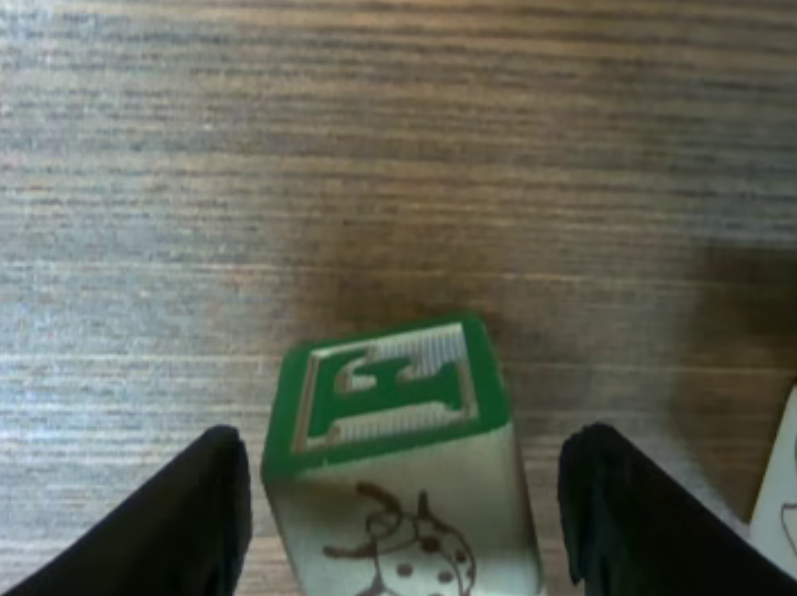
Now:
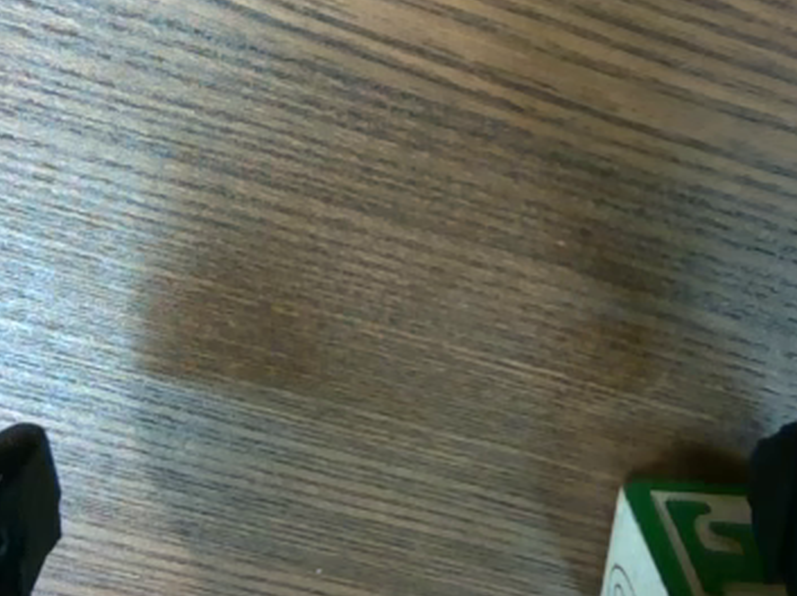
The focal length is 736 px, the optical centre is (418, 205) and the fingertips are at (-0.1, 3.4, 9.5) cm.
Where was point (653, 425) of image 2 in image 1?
[386, 296]
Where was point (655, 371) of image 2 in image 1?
[363, 238]
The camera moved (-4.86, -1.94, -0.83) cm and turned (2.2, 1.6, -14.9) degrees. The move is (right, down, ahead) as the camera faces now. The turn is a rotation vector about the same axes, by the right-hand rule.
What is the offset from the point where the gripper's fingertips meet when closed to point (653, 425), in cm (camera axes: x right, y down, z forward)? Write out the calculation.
In image 1: (386, 296)
Lens distortion: small
With the camera's turn undone = (386, 296) rotated by (-2.2, -1.6, 14.9) degrees = (339, 311)
Parallax in x = 339 - 653 = -314 px
Pixels from centre = 339 - 418 = -79 px
Depth = (focal length * move right - pixels from centre * move ahead) / parallax = (736 * (-4.86) - (-79) * (-0.83)) / (-314) = (-3576.96 - 65.57) / (-314) = -3642.53 / (-314) = 11.6 cm
Right of the camera = (x - centre x) * depth / focal length = (653 - 418) * 11.6 / 736 = 3.7 cm
Down from the camera = (y - centre y) * depth / focal length = (425 - 205) * 11.6 / 736 = 3.5 cm
Offset = (right, down, depth) - fingertips = (3.7, 3.5, 11.6) - (-0.1, 3.4, 9.5) = (3.8, 0.1, 2.1) cm
If I closed now, would that point be between the fingertips? no
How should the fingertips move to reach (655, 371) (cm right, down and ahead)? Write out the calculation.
In image 1: (363, 238)
Lens distortion: small
With the camera's turn undone = (363, 238) rotated by (-2.2, -1.6, 14.9) degrees = (332, 248)
Parallax in x = 332 - 655 = -323 px
Pixels from centre = 332 - 418 = -86 px
Depth = (focal length * move right - pixels from centre * move ahead) / parallax = (736 * (-4.86) - (-86) * (-0.83)) / (-323) = (-3576.96 - 71.38) / (-323) = -3648.34 / (-323) = 11.3 cm
Right of the camera = (x - centre x) * depth / focal length = (655 - 418) * 11.3 / 736 = 3.6 cm
Down from the camera = (y - centre y) * depth / focal length = (371 - 205) * 11.3 / 736 = 2.5 cm
Offset = (right, down, depth) - fingertips = (3.6, 2.5, 11.3) - (-0.1, 3.4, 9.5) = (3.7, -0.9, 1.8) cm
If I closed now, would that point be between the fingertips? no
